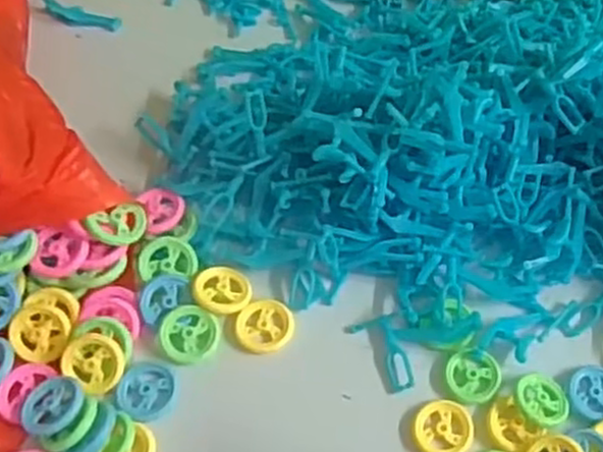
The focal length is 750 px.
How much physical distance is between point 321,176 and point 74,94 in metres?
0.177

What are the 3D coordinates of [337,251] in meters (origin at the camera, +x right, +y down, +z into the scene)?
(0.020, 0.014, 0.406)

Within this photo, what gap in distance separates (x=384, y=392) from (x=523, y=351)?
7.4 centimetres

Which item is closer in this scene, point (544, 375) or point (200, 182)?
point (544, 375)

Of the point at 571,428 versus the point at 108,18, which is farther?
the point at 108,18

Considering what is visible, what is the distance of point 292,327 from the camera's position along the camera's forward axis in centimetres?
40.1

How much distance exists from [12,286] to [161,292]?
0.070m

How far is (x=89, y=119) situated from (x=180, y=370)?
174 millimetres

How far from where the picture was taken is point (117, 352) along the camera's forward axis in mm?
391

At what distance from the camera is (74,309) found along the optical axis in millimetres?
404

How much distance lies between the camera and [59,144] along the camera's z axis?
395 millimetres

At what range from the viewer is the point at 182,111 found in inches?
17.97

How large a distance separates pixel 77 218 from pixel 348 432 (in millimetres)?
169

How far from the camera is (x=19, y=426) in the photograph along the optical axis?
0.379 meters

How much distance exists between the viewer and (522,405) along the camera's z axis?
359 millimetres

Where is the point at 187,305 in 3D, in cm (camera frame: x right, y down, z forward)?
(-5.7, 4.1, 40.6)

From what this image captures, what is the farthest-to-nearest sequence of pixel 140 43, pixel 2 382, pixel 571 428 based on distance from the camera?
pixel 140 43, pixel 2 382, pixel 571 428

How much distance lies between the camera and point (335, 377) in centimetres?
38.8

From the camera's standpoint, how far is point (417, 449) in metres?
0.360

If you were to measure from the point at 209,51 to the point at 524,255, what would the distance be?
24.4 centimetres

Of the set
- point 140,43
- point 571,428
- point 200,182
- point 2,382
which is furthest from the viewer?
point 140,43

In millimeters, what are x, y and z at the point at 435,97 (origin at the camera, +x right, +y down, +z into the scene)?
(71, -68, 391)

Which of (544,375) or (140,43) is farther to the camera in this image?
(140,43)
